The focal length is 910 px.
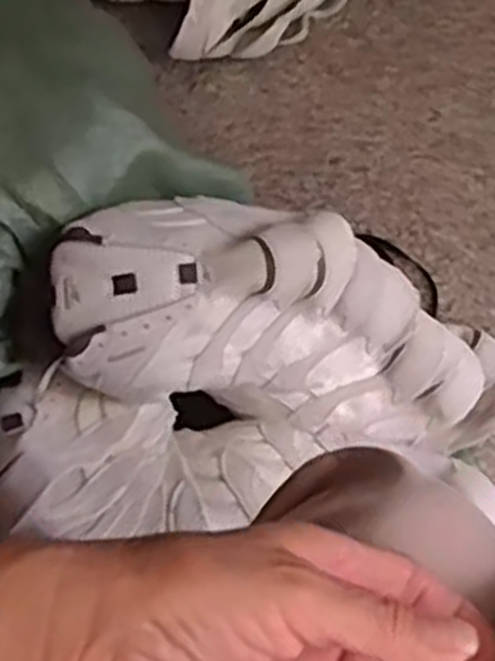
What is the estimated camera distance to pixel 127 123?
745 mm

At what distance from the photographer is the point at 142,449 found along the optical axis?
0.728m

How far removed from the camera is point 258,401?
77.2 cm

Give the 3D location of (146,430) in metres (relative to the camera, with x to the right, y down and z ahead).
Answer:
(-0.078, 0.078, 0.739)

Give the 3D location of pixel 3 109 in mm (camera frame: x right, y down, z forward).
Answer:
(-195, -177, 736)

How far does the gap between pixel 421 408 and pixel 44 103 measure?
0.412m

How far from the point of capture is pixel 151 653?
11.27 inches

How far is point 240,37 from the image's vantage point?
1054 mm

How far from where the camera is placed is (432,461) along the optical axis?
2.528 ft

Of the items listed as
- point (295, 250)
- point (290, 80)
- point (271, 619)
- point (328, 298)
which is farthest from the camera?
point (290, 80)

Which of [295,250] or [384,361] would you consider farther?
[384,361]

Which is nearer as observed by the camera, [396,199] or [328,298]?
[328,298]

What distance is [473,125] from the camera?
39.34 inches

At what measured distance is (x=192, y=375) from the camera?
0.715 meters

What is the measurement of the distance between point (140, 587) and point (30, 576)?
0.034 m

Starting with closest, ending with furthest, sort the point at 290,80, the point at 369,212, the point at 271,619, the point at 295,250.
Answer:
the point at 271,619 → the point at 295,250 → the point at 369,212 → the point at 290,80

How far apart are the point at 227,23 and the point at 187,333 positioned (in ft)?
1.613

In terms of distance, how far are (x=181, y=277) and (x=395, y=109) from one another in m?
0.457

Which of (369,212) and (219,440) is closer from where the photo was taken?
(219,440)

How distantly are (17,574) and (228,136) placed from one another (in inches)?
32.05

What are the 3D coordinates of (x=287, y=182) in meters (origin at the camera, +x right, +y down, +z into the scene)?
(0.045, -0.163, 1.001)

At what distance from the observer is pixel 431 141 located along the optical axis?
0.994 meters

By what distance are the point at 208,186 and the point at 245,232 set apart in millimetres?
138
